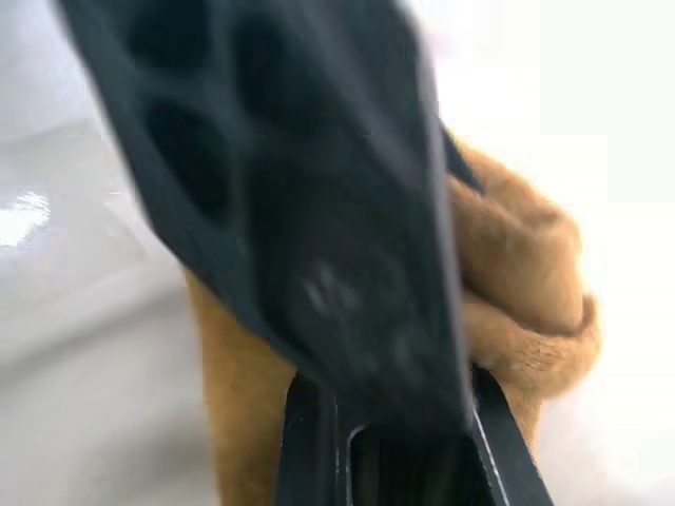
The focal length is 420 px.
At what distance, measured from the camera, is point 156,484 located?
0.291ft

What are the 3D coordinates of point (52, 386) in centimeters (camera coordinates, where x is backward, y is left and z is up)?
(-9.9, 6.7, -3.2)

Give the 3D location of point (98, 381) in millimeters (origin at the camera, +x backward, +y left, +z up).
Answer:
(-100, 56, -31)

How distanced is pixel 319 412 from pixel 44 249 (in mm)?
97

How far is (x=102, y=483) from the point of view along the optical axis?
0.294 ft

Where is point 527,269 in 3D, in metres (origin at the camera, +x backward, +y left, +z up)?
(-0.070, -0.033, -0.003)

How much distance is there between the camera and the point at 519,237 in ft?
0.23

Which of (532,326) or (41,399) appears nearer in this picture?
(532,326)

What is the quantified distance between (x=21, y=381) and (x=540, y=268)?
117 mm

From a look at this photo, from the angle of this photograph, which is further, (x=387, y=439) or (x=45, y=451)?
(x=45, y=451)

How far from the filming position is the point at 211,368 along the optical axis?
0.280 ft

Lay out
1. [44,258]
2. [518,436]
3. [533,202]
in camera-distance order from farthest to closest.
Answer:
1. [44,258]
2. [533,202]
3. [518,436]

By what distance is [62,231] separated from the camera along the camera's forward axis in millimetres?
118

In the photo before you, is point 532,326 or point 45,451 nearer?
point 532,326

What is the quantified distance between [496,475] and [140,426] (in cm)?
7.8

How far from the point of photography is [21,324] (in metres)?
0.10

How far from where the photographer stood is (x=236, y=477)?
0.08 metres

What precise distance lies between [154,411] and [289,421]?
5.0 cm

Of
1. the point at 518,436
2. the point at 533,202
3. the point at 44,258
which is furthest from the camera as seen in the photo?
the point at 44,258

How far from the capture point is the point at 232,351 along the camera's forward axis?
83 millimetres

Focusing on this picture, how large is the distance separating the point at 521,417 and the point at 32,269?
124 millimetres

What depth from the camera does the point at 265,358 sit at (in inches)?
3.17
